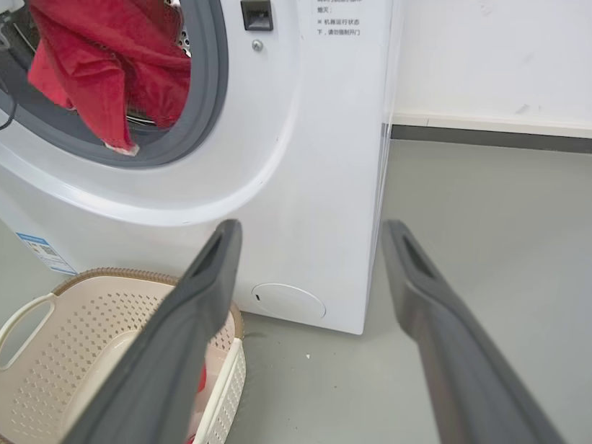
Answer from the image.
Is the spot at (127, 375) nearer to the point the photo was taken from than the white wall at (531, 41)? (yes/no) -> Yes.
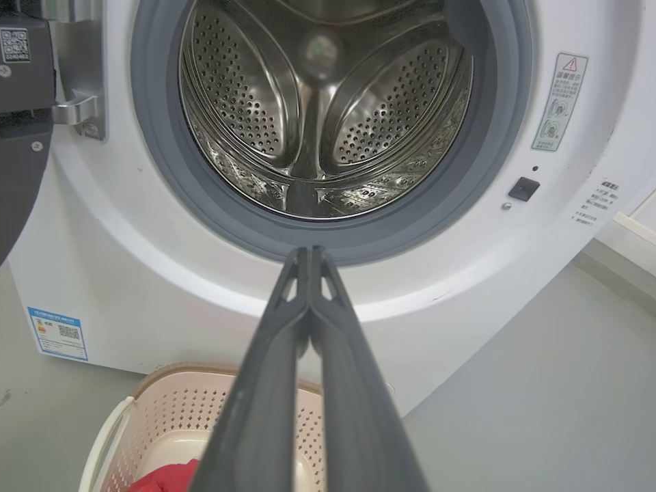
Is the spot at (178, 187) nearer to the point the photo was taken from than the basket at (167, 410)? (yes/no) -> Yes.
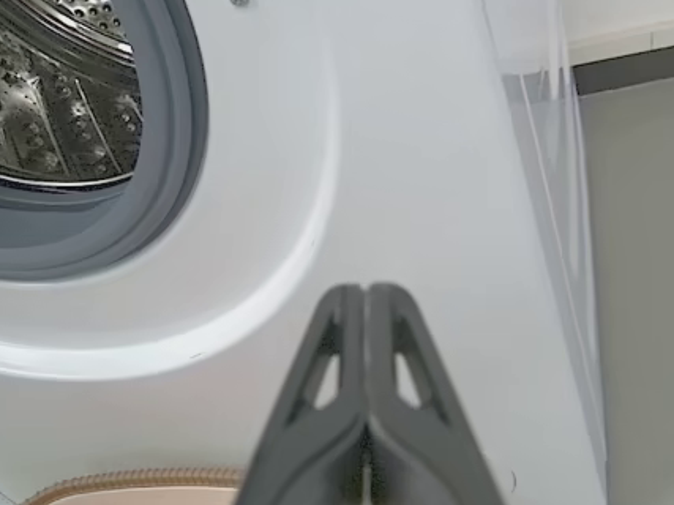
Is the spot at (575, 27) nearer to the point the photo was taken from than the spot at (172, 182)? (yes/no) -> No.
